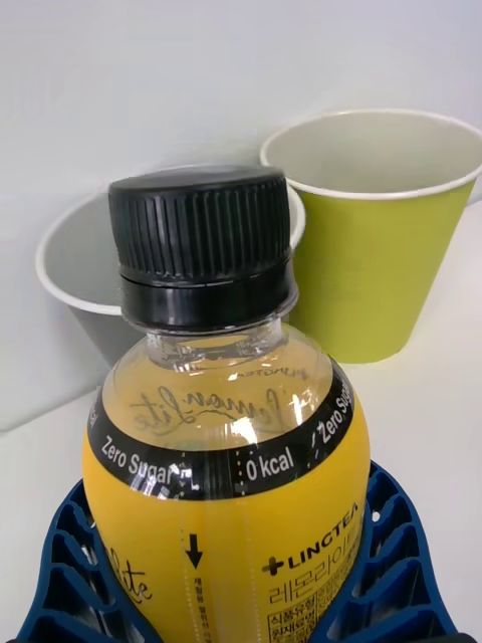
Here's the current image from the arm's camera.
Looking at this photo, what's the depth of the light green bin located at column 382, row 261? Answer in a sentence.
That's 13.7 in.

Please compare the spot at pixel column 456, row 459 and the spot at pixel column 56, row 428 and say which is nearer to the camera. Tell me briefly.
The spot at pixel column 456, row 459, I think.

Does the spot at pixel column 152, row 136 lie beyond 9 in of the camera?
yep

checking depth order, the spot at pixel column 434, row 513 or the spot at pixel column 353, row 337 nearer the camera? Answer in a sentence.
That's the spot at pixel column 434, row 513.

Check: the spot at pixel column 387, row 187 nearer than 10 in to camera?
nope

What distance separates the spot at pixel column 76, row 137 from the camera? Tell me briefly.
13.0 in, roughly.

